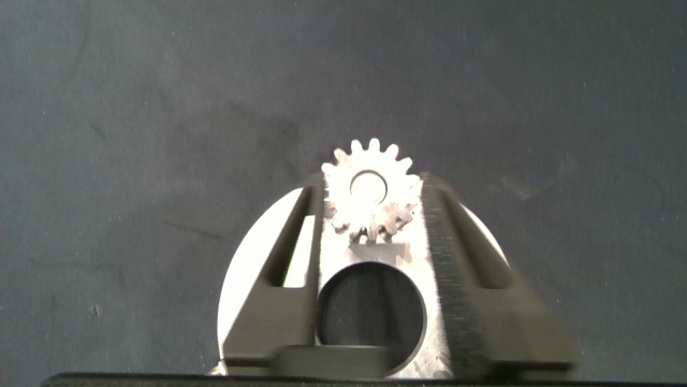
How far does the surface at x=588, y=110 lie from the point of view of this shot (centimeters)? That's 19.2 cm.
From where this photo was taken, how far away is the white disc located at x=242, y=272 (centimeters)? Close to 16.5 cm.
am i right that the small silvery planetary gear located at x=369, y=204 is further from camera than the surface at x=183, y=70 no
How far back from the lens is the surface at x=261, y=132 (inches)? Around 7.4 in.
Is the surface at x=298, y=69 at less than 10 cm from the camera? no
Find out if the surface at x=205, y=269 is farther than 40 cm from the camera no
